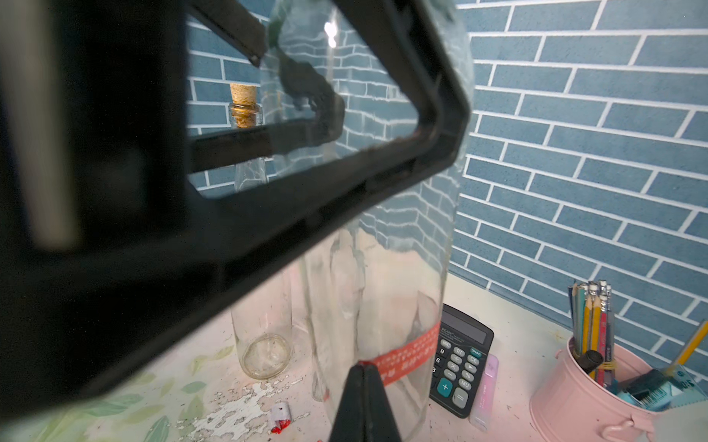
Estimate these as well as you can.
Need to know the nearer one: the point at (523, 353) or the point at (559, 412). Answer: the point at (559, 412)
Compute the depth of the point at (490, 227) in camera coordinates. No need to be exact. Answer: 575 mm
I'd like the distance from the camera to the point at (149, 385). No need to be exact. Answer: 331 mm
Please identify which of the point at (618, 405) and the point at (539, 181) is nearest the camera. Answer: the point at (618, 405)
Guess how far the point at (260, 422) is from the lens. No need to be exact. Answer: 307 mm
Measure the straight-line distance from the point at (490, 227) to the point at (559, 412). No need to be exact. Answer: 343 mm
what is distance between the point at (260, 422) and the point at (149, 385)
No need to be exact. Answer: 157 mm
